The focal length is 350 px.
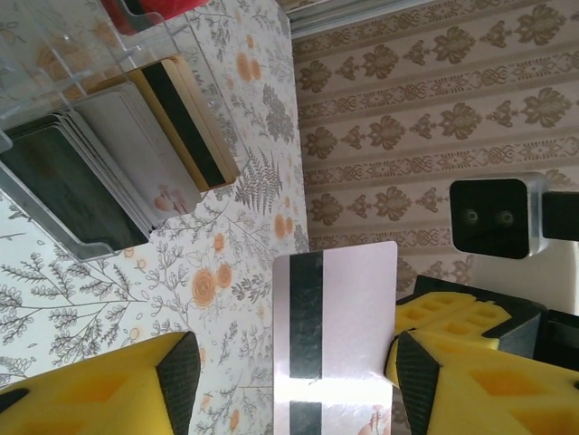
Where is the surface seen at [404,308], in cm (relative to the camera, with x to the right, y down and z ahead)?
(5.1, 4.1, 16.1)

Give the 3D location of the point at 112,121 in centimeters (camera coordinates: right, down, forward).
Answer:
(-9.8, -5.2, 19.1)

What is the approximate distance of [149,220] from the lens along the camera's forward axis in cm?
22.3

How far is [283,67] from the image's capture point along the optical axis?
0.633 m

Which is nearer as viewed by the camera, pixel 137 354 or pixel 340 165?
pixel 137 354

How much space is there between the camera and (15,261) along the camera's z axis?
20.1 centimetres

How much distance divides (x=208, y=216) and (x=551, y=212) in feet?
1.001

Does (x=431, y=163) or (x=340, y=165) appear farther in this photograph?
(x=340, y=165)

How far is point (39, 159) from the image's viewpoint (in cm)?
18.4

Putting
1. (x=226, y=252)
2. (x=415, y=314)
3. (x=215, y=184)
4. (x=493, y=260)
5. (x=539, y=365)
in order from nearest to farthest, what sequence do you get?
(x=539, y=365) → (x=415, y=314) → (x=493, y=260) → (x=215, y=184) → (x=226, y=252)

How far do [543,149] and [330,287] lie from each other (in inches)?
26.01

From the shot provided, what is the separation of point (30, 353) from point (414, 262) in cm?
62.0

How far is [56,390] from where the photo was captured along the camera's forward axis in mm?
63

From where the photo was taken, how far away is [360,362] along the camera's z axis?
0.394 ft

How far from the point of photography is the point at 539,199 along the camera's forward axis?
0.550 feet

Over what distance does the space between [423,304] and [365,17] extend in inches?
27.31

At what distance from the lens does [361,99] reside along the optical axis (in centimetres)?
71.3
